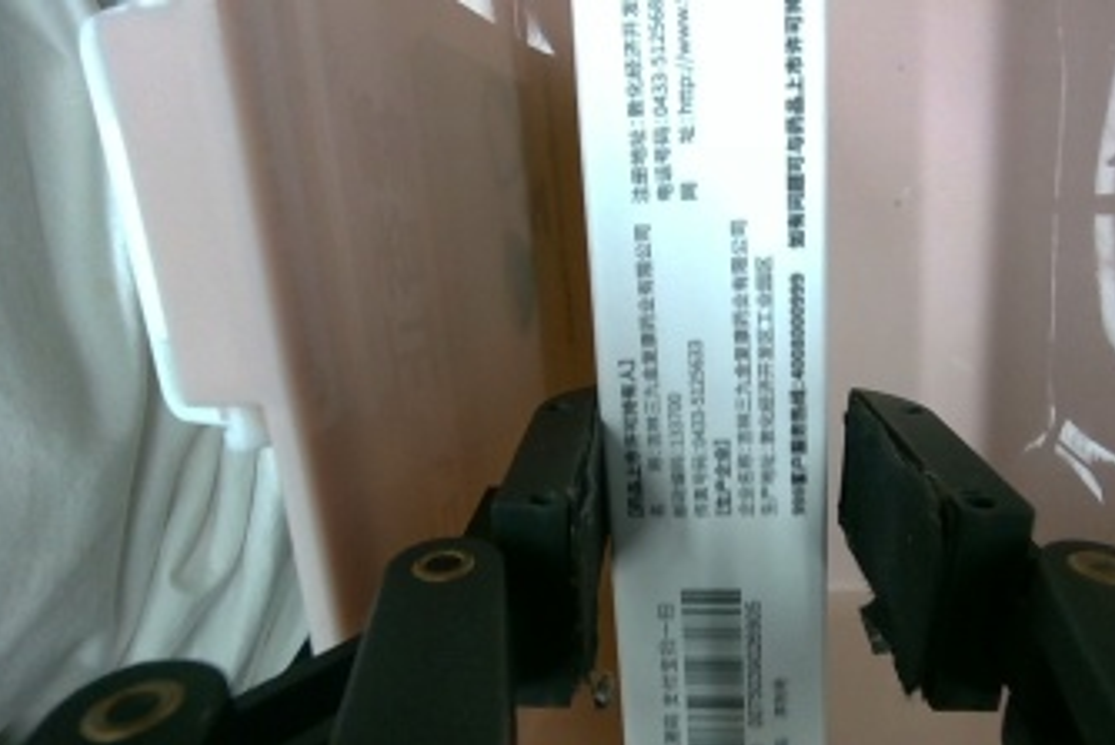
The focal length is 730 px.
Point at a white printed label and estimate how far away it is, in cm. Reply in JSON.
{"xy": [702, 71], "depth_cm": 8.0}
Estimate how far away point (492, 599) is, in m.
0.061
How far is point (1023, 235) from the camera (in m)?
0.168
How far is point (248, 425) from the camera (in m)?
0.062
